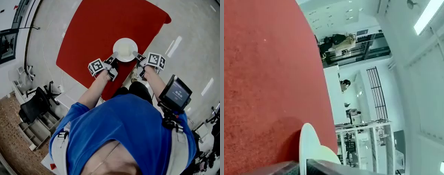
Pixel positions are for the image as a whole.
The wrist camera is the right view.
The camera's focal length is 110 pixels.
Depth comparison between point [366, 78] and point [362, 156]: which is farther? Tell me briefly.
Point [366, 78] is further away.
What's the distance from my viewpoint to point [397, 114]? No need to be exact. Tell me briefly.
Somewhere near 5.1m.
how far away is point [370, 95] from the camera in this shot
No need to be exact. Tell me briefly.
Estimated at 5.3m.
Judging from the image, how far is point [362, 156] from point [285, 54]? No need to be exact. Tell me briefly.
Around 2.5m, point to point.
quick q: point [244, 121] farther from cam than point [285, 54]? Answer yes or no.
no
